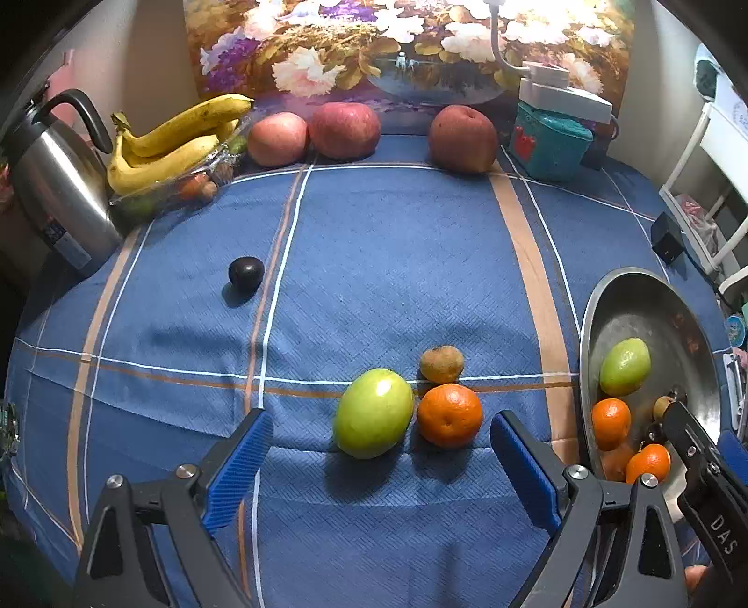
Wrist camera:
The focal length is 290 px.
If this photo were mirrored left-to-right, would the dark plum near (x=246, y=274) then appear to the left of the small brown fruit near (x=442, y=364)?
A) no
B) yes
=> A) no
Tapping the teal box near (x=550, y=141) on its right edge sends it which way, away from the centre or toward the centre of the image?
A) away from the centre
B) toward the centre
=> B) toward the centre
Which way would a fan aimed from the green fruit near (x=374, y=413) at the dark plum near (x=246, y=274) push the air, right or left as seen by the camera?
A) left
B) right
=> A) left
